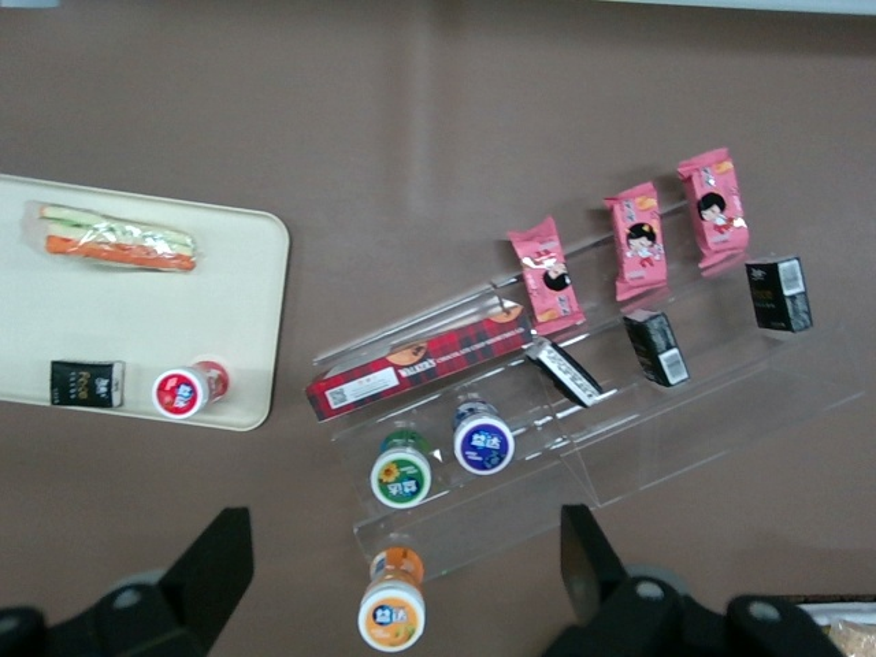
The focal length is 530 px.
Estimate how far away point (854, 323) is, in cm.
66.5
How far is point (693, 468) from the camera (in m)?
0.674
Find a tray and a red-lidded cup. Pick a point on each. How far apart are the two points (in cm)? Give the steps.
Tray: at (207, 274), depth ≈ 63.6 cm
Red-lidded cup: at (184, 389), depth ≈ 56.4 cm
Offset in the image plane ≈ 13.1 cm
Depth offset = 63.6 - 56.4 = 7.2 cm
Straight-line distance = √(offset in the image plane² + depth offset²) = √(13.1² + 7.2²) = 14.9 cm
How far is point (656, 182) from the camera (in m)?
0.645
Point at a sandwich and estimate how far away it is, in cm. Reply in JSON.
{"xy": [115, 238], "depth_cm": 56.2}
